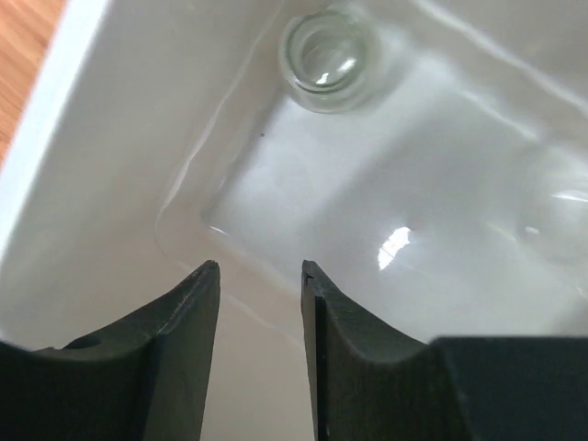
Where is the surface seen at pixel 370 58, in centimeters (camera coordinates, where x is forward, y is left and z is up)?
(22.4, -4.3, 9.2)

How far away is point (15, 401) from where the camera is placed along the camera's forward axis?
3.7cm

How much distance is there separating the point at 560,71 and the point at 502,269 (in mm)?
113

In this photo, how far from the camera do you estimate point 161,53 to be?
13.0cm

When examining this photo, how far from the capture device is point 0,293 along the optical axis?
0.13 m

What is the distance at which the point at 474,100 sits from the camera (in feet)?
0.73

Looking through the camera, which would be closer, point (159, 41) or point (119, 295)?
point (159, 41)

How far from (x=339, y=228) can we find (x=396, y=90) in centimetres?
8.8

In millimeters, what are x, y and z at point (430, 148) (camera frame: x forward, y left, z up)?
(231, -78, 42)

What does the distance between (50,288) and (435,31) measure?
0.737 ft

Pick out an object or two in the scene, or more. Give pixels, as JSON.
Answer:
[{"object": "small clear beaker", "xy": [329, 57]}]

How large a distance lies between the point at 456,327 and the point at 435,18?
18.3cm

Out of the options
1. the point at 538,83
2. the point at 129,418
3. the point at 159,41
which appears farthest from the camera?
the point at 538,83

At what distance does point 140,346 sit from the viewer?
0.221ft

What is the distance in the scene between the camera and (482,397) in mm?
31

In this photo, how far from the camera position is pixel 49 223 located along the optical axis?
0.430ft

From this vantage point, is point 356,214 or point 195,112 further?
point 356,214

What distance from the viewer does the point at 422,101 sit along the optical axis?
226mm
